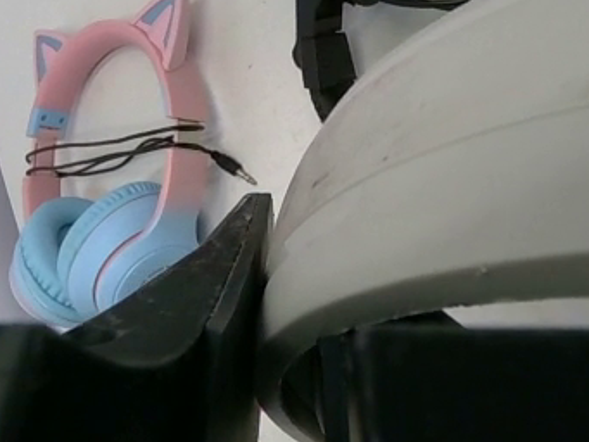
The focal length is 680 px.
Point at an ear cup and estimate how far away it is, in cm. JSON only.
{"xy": [123, 211], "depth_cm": 39.2}
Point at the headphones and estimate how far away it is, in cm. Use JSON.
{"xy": [85, 254], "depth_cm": 38.6}
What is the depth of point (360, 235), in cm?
7.7
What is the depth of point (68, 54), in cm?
47.3
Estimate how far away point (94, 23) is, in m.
0.449
